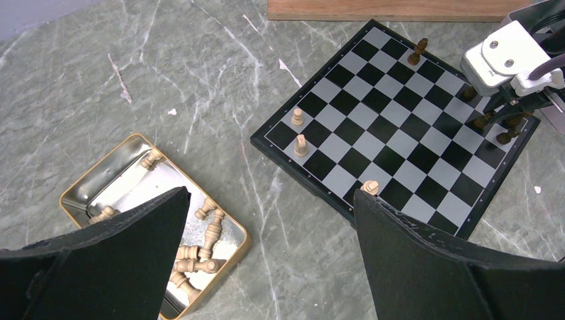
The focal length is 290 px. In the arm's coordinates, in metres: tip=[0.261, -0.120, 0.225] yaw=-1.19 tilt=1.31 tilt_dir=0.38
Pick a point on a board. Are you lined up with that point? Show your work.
Board: at (389, 131)
Spot straight below the gripper: (276, 249)
Gap right in the image: about 0.148 m
Gap up in the image: about 0.149 m
Image right, in the arm's axes = (cos(yaw), sin(yaw)) = (cos(-1.19), sin(-1.19)) = (0.372, -0.928)
Image up, in the arm's axes = (-sin(yaw), cos(yaw)) = (0.928, 0.372)
Move = gap right * image right + gap up * image up = 0.148 * (0.372, -0.928) + 0.149 * (0.928, 0.372) = (0.193, -0.082) m
New position = tip + move = (0.261, -0.120) + (0.193, -0.082) = (0.454, -0.202) m
Distance to move = sqrt(0.193^2 + (-0.082)^2) = 0.210 m
Lined up (within 0.02 m)? 0.210 >= 0.02, so no
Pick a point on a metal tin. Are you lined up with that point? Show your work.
Metal tin: at (118, 185)
Spot straight below the gripper: (276, 249)
Gap right in the image: about -0.203 m
Gap up in the image: about 0.076 m
Image right, in the arm's axes = (cos(yaw), sin(yaw)) = (cos(-1.19), sin(-1.19)) = (0.372, -0.928)
Image up, in the arm's axes = (-sin(yaw), cos(yaw)) = (0.928, 0.372)
Move = gap right * image right + gap up * image up = -0.203 * (0.372, -0.928) + 0.076 * (0.928, 0.372) = (-0.005, 0.217) m
New position = tip + move = (0.261, -0.120) + (-0.005, 0.217) = (0.256, 0.097) m
Distance to move = sqrt((-0.005)^2 + 0.217^2) = 0.217 m
Lined up (within 0.02 m)? 0.217 >= 0.02, so no
